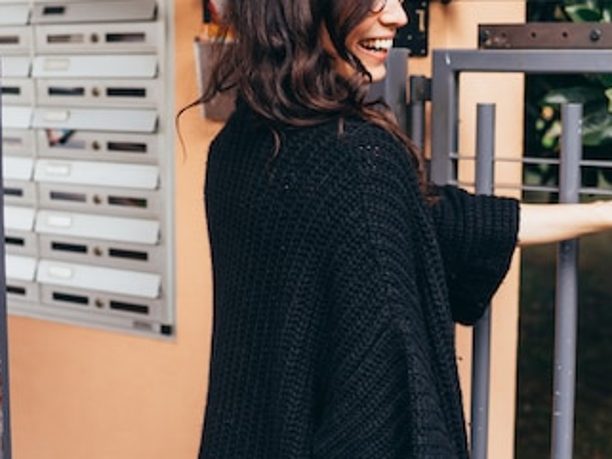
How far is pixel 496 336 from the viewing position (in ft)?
9.00

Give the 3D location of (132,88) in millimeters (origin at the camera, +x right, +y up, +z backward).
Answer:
(-458, 373, -2891)

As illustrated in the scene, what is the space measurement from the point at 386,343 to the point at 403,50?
94cm

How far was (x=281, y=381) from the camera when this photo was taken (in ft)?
5.86

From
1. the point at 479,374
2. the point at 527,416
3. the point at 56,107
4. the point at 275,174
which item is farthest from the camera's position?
the point at 527,416

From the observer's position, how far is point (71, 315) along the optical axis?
3.13 metres

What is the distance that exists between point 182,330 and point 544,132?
5.36ft

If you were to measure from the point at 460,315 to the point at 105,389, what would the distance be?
1315mm

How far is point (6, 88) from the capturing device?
3.11 metres

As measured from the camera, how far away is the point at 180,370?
117 inches

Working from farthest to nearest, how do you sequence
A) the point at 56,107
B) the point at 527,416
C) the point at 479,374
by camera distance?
the point at 527,416 → the point at 56,107 → the point at 479,374

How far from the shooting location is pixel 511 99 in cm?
281

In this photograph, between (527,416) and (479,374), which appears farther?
(527,416)

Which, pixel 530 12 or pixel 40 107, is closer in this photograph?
pixel 40 107

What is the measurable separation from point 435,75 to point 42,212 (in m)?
1.27

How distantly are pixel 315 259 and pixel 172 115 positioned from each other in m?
1.21

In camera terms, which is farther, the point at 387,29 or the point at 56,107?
the point at 56,107

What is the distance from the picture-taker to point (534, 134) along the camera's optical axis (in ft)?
13.1

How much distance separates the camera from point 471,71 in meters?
2.39

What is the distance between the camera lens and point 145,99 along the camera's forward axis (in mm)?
2875

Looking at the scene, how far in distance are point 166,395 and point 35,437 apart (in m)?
0.54

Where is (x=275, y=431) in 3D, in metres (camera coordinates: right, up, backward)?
(-0.05, -0.33, -1.81)

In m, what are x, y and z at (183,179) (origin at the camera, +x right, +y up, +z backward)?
(-0.32, 0.13, -2.87)
